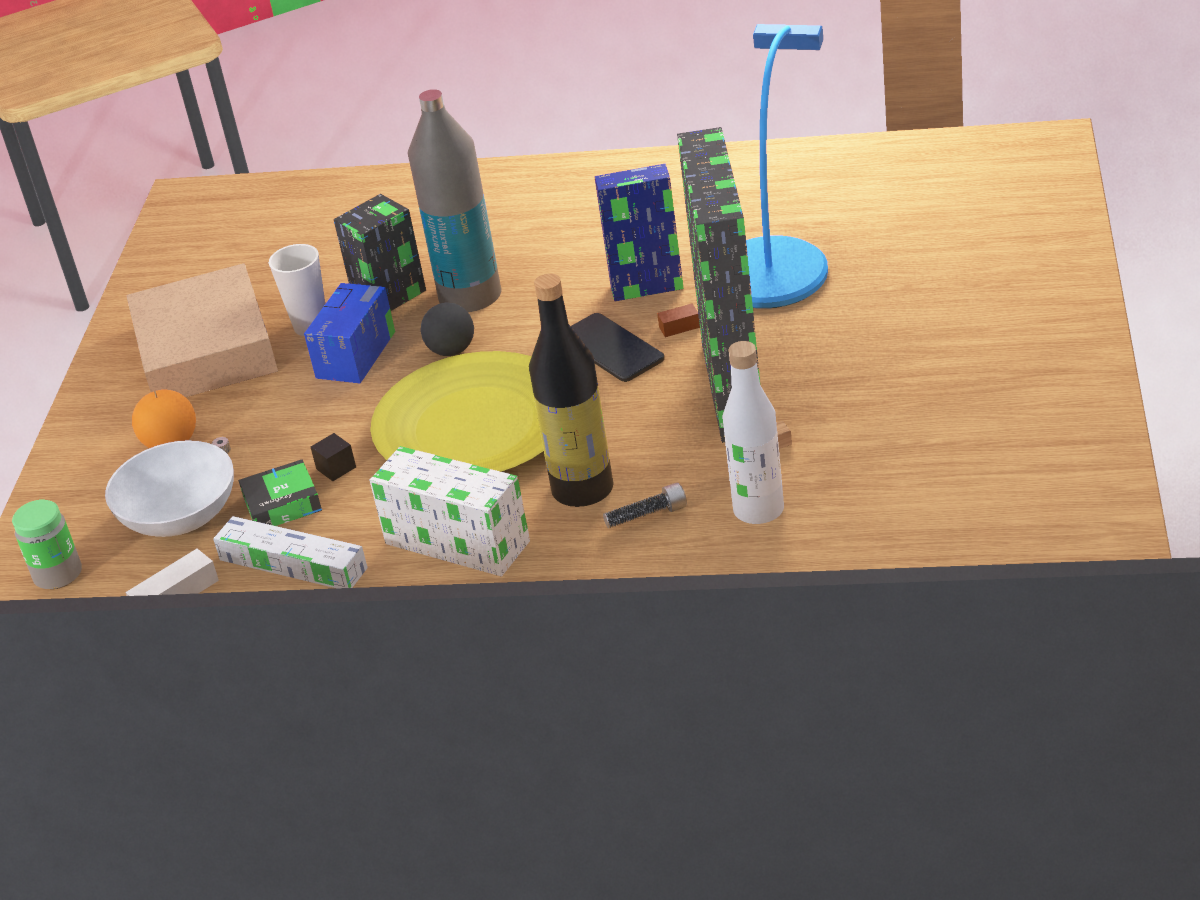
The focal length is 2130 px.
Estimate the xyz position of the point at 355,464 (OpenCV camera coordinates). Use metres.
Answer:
(-0.305, 0.018, 2.657)

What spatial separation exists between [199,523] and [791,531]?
71.0 cm

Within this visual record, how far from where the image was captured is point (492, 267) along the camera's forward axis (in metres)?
2.881

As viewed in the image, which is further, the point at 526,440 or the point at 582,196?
the point at 582,196

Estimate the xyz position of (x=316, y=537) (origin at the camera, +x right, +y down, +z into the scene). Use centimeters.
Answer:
(-33.3, 10.3, 250.7)

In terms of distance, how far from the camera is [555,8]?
5011 mm

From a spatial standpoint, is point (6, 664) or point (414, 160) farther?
point (414, 160)

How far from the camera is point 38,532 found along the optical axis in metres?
2.490

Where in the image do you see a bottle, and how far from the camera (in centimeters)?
[568, 404], 245.0 centimeters

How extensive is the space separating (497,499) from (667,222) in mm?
565

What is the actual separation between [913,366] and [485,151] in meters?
2.035

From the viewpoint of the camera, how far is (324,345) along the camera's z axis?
9.102 feet

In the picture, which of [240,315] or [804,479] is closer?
[804,479]

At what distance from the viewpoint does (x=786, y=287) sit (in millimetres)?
2815

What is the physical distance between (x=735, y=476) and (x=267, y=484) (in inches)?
23.05

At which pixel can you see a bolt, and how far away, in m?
(648, 506), 2.498 m

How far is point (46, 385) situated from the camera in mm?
4060

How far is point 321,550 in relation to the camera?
248.7 centimetres

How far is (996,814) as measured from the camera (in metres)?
2.174
